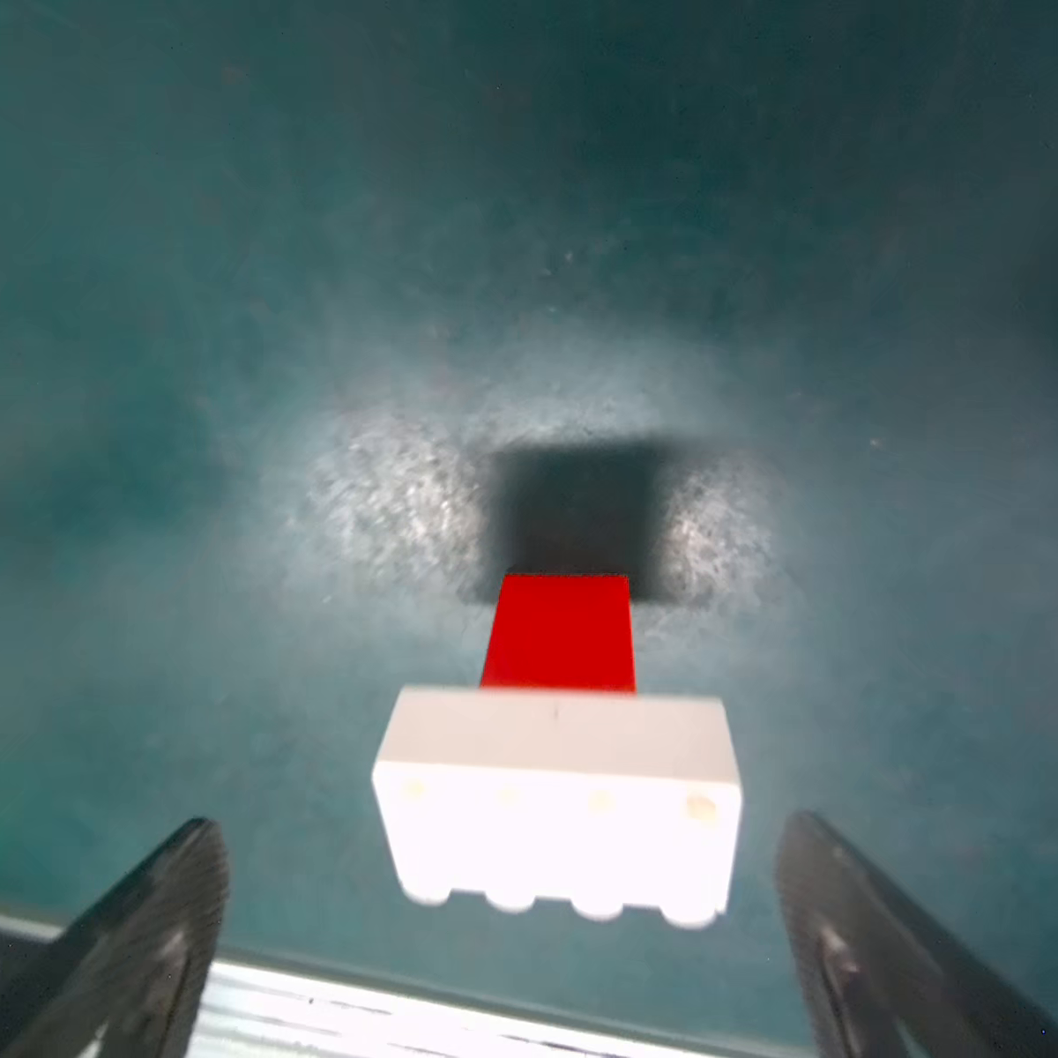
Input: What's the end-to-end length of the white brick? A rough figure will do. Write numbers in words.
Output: seven centimetres
